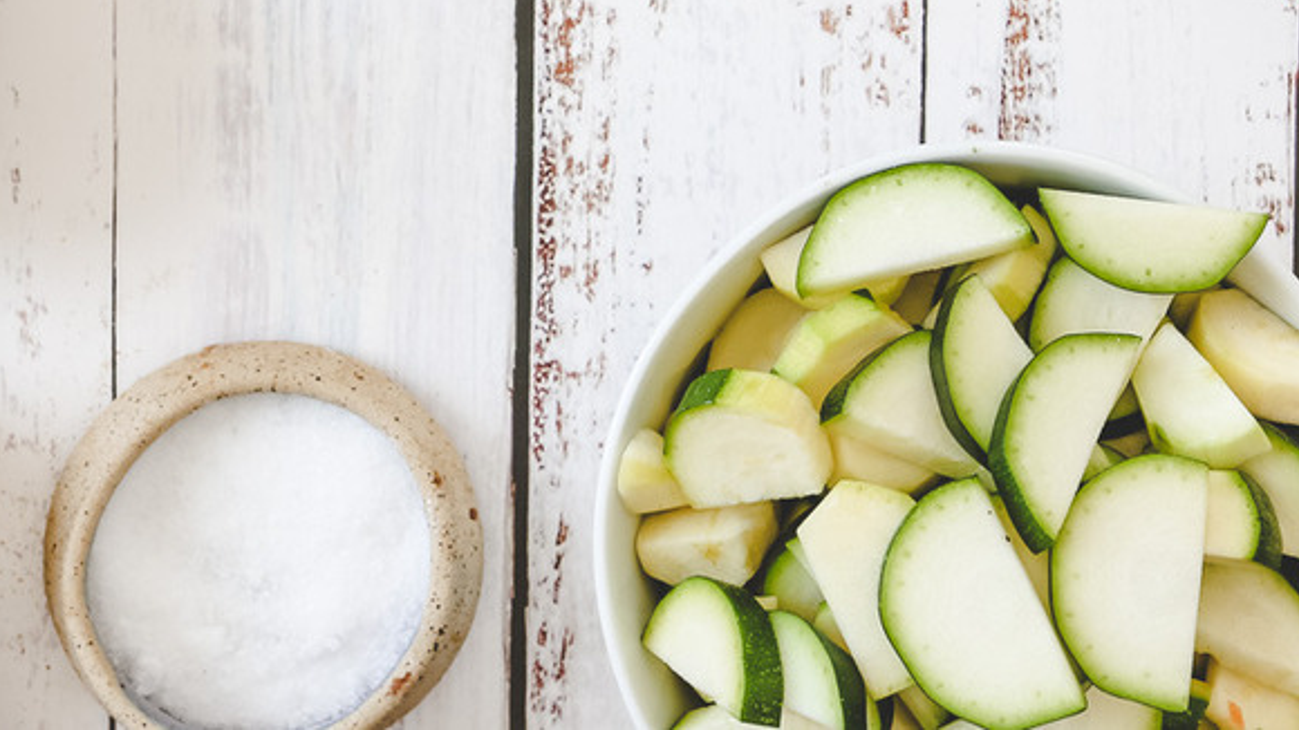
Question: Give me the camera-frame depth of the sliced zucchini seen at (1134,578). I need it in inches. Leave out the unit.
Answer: 16.3

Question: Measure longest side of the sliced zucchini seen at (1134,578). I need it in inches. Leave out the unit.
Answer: 1.6

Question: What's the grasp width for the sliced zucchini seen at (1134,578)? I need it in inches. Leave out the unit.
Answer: 1.0

